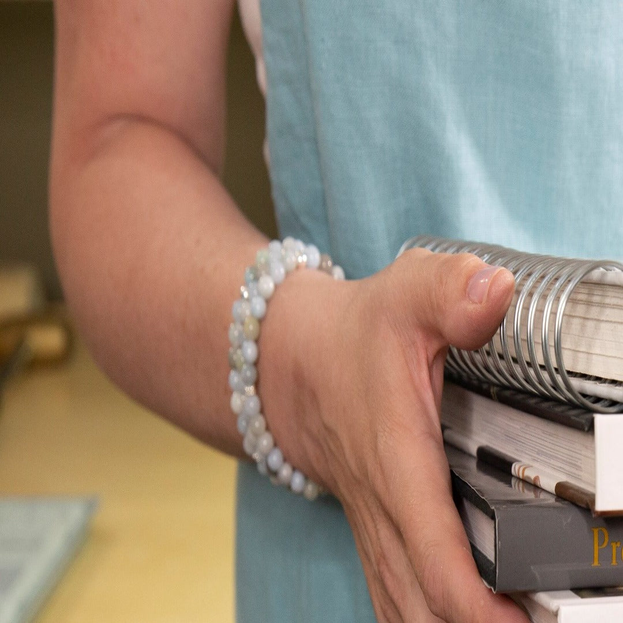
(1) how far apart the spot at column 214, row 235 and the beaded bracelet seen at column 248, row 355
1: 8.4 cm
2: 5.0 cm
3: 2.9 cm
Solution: 2: 5.0 cm
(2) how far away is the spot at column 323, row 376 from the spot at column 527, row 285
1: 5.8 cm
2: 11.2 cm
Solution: 1: 5.8 cm
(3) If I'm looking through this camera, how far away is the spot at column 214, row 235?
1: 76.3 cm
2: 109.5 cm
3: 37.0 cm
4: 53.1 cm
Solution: 3: 37.0 cm
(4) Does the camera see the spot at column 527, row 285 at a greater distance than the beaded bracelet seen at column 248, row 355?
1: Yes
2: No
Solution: 2: No
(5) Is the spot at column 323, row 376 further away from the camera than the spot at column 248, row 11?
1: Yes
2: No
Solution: 2: No
